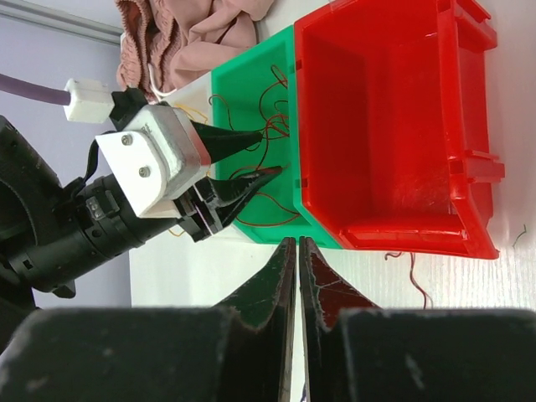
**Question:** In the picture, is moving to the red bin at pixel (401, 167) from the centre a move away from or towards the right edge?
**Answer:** towards

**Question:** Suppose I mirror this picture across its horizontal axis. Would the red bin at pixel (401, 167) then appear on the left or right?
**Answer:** right

